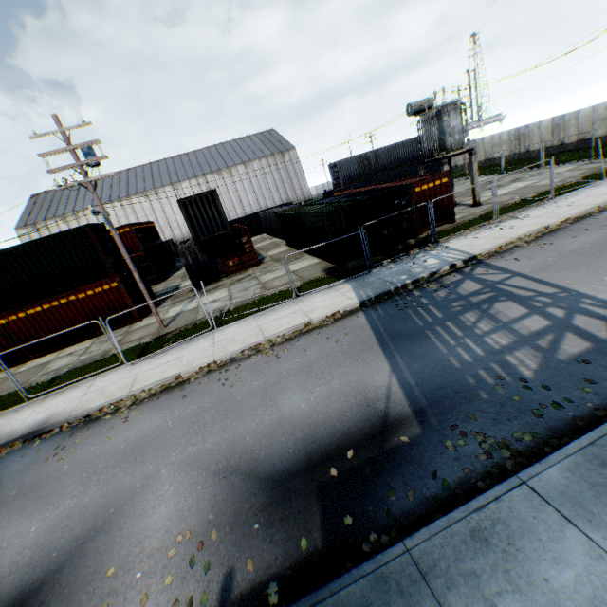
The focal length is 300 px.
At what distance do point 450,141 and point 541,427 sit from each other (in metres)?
19.0

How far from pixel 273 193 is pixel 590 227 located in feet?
164

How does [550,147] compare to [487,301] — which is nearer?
[487,301]

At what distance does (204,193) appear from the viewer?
19.6 meters

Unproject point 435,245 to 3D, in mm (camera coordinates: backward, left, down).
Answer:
(-14930, -6508, -2869)

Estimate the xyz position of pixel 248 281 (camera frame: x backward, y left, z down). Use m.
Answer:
(-19.73, 3.55, -1.45)

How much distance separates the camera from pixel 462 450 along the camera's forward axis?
16.7 feet

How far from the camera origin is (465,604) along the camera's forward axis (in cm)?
326

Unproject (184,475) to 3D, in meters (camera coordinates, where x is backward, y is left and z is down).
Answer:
(-6.36, 2.49, 3.61)

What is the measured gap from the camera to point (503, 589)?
3.28 metres

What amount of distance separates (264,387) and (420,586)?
5.62 m

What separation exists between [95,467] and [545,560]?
8.89m

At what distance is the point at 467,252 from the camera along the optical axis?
42.4ft

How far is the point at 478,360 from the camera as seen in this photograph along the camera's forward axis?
6949 mm

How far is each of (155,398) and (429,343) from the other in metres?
8.47

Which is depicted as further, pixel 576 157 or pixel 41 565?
pixel 576 157

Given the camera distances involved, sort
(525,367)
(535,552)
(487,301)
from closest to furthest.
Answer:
(535,552) < (525,367) < (487,301)

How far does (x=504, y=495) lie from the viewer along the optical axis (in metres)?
4.11

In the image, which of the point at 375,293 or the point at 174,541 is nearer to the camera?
the point at 174,541

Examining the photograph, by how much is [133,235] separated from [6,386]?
1666 centimetres

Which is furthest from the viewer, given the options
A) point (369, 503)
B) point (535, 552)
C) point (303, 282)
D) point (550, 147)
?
point (550, 147)

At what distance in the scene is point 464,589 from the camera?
3.37m

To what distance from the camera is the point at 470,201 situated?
22375mm
